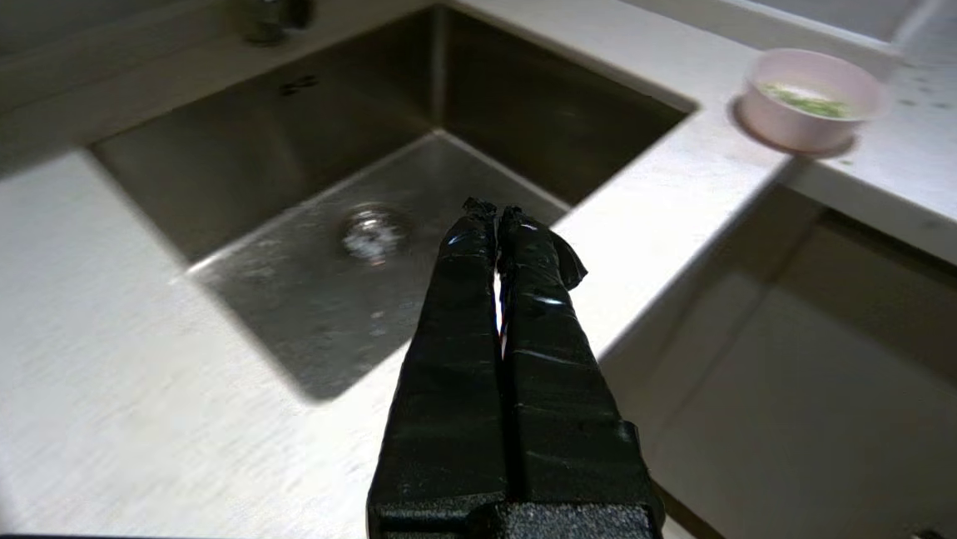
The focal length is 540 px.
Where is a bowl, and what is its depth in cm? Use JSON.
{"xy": [814, 97], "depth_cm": 53.6}
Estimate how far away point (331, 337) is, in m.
0.621
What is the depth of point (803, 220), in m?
0.546
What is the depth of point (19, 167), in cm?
47.4
